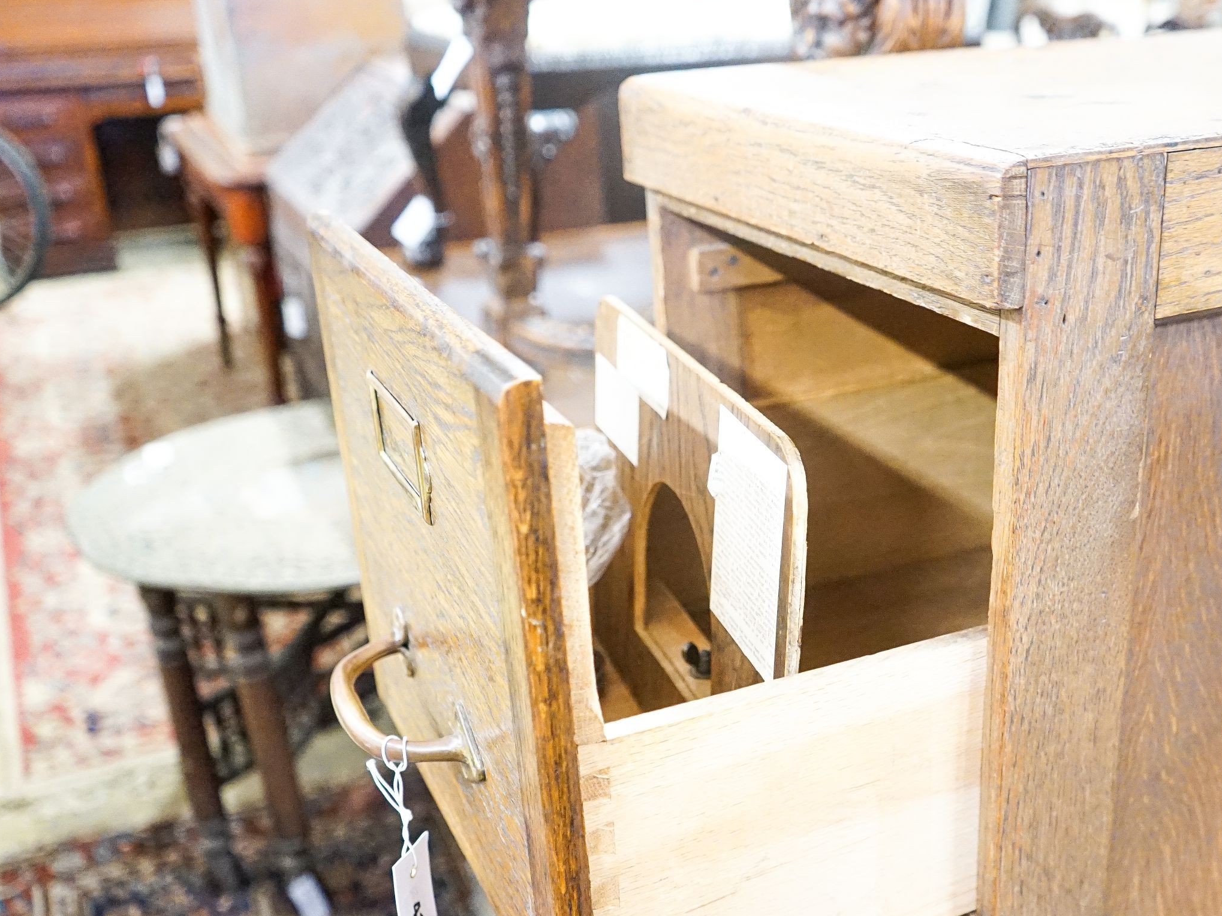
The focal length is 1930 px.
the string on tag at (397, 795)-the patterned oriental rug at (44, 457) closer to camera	string on tag
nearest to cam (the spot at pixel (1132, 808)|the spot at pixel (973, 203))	spot at pixel (973, 203)
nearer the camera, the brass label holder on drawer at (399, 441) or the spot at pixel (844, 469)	brass label holder on drawer at (399, 441)
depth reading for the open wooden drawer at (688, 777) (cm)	74.4
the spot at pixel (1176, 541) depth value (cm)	80.1
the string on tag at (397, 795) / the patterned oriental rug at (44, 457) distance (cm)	259.6
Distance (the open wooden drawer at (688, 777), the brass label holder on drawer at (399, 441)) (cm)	18.0
